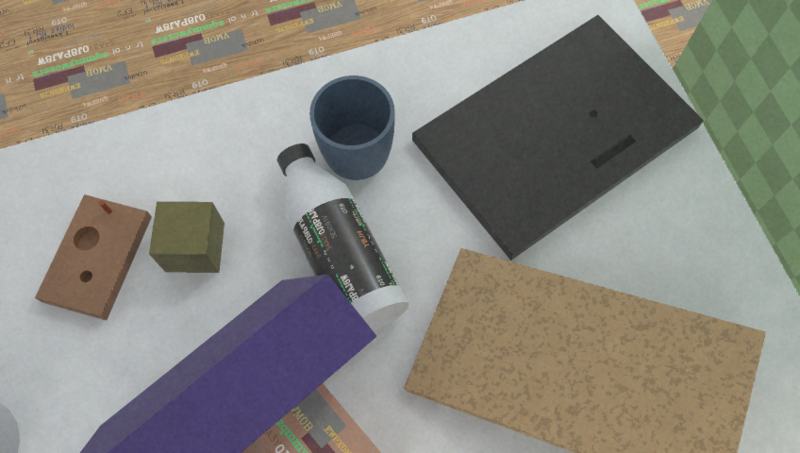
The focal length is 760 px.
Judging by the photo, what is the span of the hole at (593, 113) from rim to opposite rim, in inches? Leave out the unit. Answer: 0.3
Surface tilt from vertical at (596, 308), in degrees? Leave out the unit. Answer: 75
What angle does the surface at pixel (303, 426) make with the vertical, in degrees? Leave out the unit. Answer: 90
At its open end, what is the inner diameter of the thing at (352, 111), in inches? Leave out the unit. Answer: 2.4
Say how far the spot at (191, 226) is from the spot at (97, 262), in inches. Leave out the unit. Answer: 3.6
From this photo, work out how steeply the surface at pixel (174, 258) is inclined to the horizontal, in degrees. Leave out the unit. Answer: 88
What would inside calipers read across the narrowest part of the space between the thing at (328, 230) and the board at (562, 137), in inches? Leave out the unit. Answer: 3.2
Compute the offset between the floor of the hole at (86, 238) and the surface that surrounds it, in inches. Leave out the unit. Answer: 0.4
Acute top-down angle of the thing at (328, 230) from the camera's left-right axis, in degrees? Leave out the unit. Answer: 63
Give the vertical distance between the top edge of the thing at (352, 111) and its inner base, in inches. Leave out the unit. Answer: 2.6
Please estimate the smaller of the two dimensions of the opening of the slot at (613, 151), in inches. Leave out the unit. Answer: 0.3
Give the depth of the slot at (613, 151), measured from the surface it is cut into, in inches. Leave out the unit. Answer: 0.3
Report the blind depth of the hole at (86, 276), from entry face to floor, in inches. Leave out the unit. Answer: 0.4
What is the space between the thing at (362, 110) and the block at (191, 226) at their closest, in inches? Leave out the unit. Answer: 3.9
